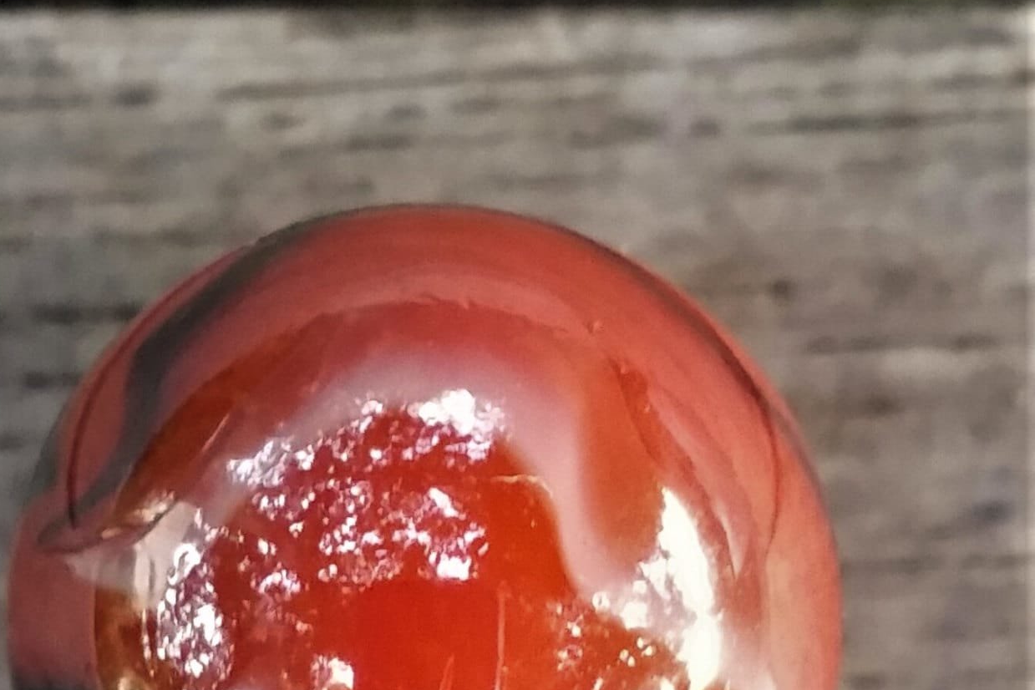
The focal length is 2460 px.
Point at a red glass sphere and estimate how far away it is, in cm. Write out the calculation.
Location: (423, 621)
Opposite edges: (17, 683), (831, 558)
Size in pixels = √((831 − 17)² + (683 − 558)²) = 824 px
Actual size ≈ 1.6 cm
Distance = focal length × actual size ÷ size in pixels = 2460 × 1.6 ÷ 824 = 4.8 cm
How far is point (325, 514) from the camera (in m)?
0.046
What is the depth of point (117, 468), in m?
0.049
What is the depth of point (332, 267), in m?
0.050
